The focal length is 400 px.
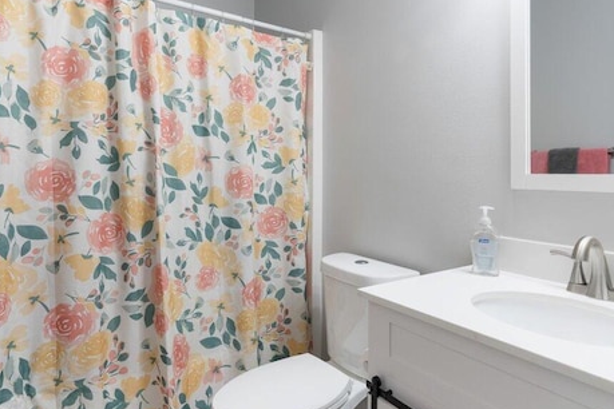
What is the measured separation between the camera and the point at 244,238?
1773mm

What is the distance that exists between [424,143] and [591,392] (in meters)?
0.95

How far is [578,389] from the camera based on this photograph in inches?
25.1

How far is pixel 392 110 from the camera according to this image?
1.56 meters

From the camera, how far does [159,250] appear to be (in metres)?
1.54

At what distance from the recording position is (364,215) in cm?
173

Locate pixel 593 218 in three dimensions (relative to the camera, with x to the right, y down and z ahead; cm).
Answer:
(74, 3, 102)

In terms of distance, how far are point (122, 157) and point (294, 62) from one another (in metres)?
0.89

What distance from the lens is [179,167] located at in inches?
63.5

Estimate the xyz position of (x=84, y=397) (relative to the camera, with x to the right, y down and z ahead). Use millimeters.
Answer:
(-782, 676, 1484)

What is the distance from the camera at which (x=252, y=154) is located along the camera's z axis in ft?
5.89

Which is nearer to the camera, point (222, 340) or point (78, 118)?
point (78, 118)

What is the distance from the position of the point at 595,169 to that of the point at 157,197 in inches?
55.5

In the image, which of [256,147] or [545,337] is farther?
[256,147]

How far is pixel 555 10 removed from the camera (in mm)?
1064

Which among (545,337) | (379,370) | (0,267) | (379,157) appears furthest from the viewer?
(379,157)

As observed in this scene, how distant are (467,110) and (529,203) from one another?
35 cm

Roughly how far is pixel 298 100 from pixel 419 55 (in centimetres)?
67

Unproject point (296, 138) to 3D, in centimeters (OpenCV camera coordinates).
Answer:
(-5, -32, 192)

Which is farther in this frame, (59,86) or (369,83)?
(369,83)

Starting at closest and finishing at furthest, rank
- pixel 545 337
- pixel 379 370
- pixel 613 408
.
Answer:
pixel 613 408
pixel 545 337
pixel 379 370

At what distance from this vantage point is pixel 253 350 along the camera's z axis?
1.84 metres

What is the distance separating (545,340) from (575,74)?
0.73 m
